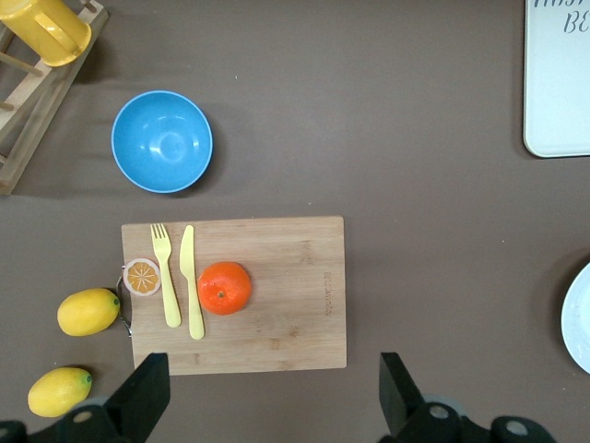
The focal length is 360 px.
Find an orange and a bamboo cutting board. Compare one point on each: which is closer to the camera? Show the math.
Orange: at (224, 285), depth ≈ 48.1 cm
Bamboo cutting board: at (289, 328), depth ≈ 54.9 cm
Depths: 48.1 < 54.9
Closer to the camera: orange
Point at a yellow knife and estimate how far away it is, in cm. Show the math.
Position in the image: (187, 245)
Edges: (184, 229), (196, 339)
Apparent size = √((196 − 184)² + (339 − 229)²) = 111 px
Physical size ≈ 16.7 cm
Distance = focal length × physical size / apparent size = 360 × 16.7 / 111 = 54.2 cm
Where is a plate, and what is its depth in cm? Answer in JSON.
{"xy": [576, 305], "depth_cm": 54.7}
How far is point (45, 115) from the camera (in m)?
0.504
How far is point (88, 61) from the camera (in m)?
0.513
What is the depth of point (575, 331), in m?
0.551
